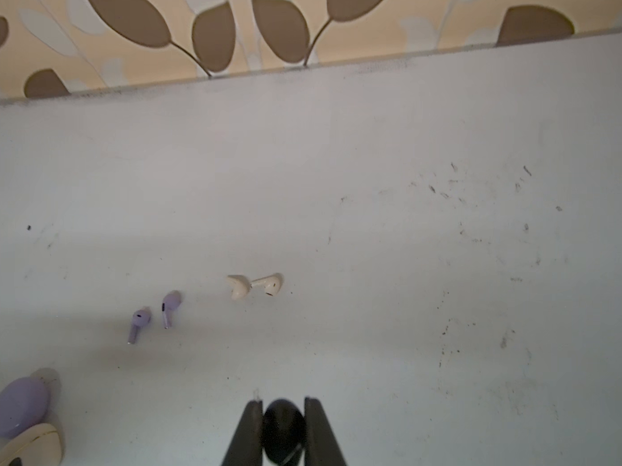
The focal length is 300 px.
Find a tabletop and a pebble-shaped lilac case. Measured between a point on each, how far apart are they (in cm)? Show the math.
Tabletop: pixel (446, 242), depth: about 30.0 cm
Pebble-shaped lilac case: pixel (20, 406), depth: about 27.8 cm
Difference across the image: about 43.2 cm
Depth difference = 30.0 - 27.8 = 2.2 cm
Straight-line distance = sqrt(difference across the image^2 + depth difference^2) = sqrt(43.2^2 + 2.2^2) = 43.3 cm
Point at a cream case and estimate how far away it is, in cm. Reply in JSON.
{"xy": [27, 462], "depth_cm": 25.3}
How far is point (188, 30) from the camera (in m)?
0.450
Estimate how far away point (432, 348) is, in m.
0.261
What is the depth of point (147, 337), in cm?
30.7
